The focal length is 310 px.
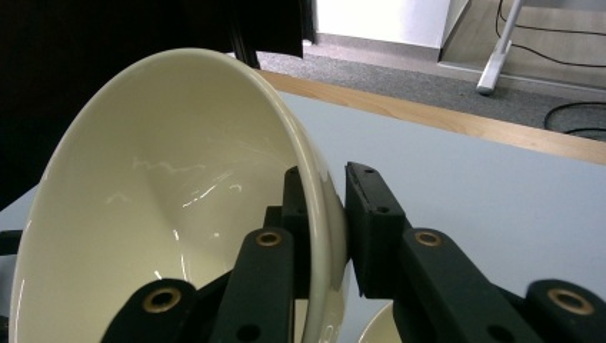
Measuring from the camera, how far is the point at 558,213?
283 mm

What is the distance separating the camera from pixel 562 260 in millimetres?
254

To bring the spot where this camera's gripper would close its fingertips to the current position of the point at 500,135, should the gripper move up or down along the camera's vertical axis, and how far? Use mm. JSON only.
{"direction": "up", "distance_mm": 51}

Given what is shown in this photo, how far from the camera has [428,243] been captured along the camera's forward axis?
0.227 ft

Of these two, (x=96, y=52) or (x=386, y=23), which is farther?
(x=386, y=23)

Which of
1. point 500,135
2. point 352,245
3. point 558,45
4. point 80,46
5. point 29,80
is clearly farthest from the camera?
point 558,45

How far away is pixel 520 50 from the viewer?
66.22 inches

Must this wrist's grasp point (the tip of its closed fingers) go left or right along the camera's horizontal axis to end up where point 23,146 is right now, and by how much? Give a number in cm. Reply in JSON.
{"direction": "left", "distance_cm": 87.8}

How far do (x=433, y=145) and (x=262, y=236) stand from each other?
1.096 ft

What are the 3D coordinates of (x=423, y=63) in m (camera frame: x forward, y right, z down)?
(1.693, 0.663, -0.588)

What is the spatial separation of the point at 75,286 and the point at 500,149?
39.5 cm

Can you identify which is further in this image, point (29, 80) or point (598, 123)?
point (598, 123)

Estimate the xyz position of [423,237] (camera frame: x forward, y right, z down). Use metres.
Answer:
(0.072, 0.028, 0.016)

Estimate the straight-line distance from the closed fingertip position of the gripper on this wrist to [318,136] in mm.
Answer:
283

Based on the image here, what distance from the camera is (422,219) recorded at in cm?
29.5

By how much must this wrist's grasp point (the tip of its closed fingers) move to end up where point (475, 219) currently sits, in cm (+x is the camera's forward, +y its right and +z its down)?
(17.7, 15.3, 3.9)

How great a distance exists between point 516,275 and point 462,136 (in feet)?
0.56

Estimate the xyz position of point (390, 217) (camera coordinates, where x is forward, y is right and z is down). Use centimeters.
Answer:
(7.3, 2.1, 1.1)

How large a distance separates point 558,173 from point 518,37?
6.311 feet

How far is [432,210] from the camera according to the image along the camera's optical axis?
0.985 feet

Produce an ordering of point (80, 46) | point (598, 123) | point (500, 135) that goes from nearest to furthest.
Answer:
point (500, 135) → point (80, 46) → point (598, 123)

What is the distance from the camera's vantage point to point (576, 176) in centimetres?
30.9

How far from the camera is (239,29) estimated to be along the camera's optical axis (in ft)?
5.10

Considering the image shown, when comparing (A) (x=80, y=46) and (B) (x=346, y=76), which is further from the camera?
(B) (x=346, y=76)

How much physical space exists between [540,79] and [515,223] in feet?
5.34

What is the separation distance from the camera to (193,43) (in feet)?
4.75

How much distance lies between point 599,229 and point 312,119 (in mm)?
310
